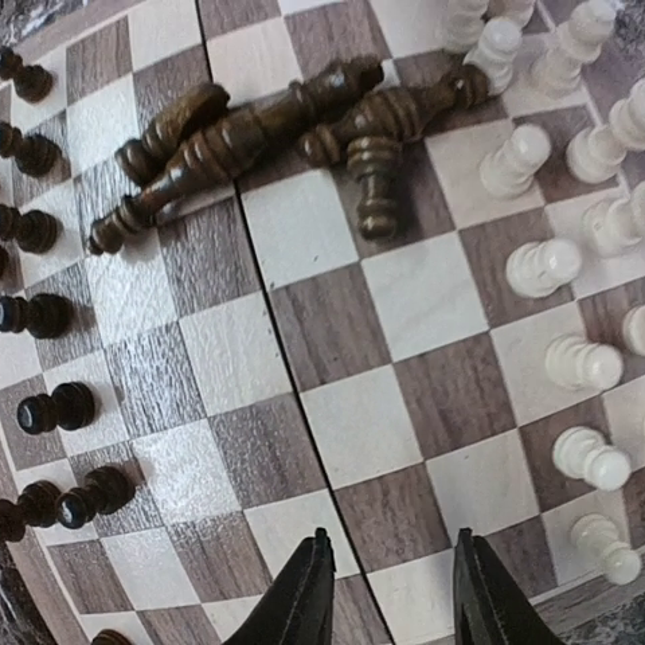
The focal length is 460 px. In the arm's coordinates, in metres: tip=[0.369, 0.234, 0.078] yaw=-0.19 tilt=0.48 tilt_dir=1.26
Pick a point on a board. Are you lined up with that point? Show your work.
Board: at (294, 376)
Spot straight below the gripper: (386, 501)
Error right in the picture: about -0.027 m
Error up in the picture: about 0.038 m
Picture right, in the arm's axes = (cos(yaw), sin(yaw)) = (cos(-0.19), sin(-0.19)) = (0.982, -0.189)
Picture up, in the arm's axes = (-sin(yaw), cos(yaw)) = (0.189, 0.982)
Move = error right * picture right + error up * picture up = -0.027 * (0.982, -0.189) + 0.038 * (0.189, 0.982) = (-0.019, 0.042) m
New position = tip + move = (0.369, 0.234) + (-0.019, 0.042) = (0.350, 0.276) m
Distance to move = sqrt((-0.019)^2 + 0.042^2) = 0.046 m
Lined up (within 0.02 m)? 0.046 >= 0.02, so no
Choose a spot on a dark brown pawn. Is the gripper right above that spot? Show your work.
Dark brown pawn: at (35, 153)
Spot straight below the gripper: (386, 501)
Error right in the picture: about -0.122 m
Error up in the picture: about 0.112 m
Picture right, in the arm's axes = (cos(yaw), sin(yaw)) = (cos(-0.19), sin(-0.19)) = (0.982, -0.189)
Picture up, in the arm's axes = (-sin(yaw), cos(yaw)) = (0.189, 0.982)
Move = error right * picture right + error up * picture up = -0.122 * (0.982, -0.189) + 0.112 * (0.189, 0.982) = (-0.099, 0.133) m
New position = tip + move = (0.369, 0.234) + (-0.099, 0.133) = (0.270, 0.367) m
Distance to move = sqrt((-0.099)^2 + 0.133^2) = 0.166 m
Lined up (within 0.02 m)? 0.166 >= 0.02, so no
